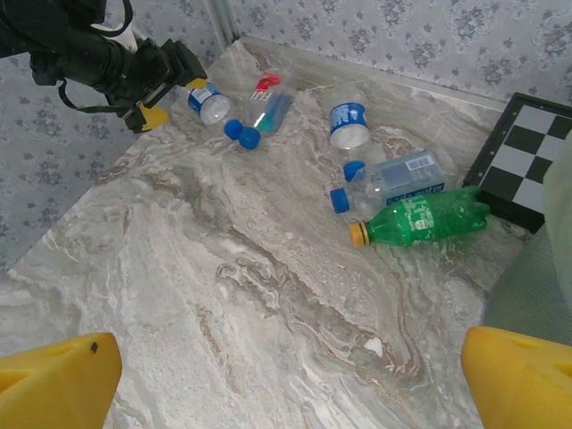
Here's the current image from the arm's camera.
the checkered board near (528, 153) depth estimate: 17.5 inches
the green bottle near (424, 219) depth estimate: 15.8 inches
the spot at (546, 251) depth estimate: 10.1 inches
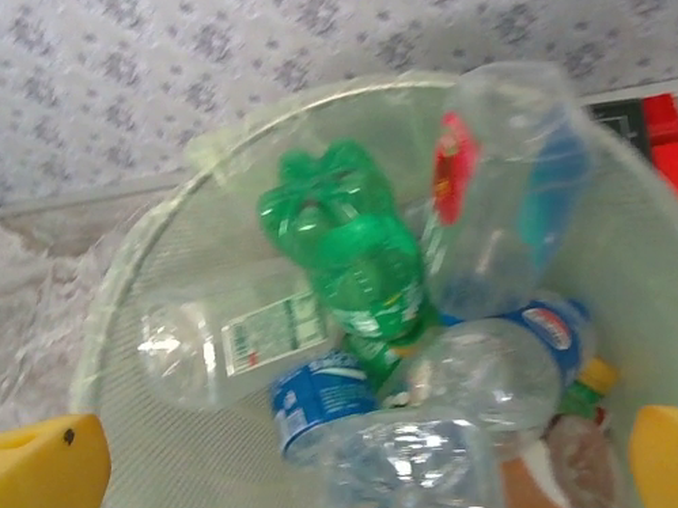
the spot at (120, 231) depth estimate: 28.0 inches
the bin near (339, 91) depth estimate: 10.5 inches
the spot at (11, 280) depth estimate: 29.5 inches
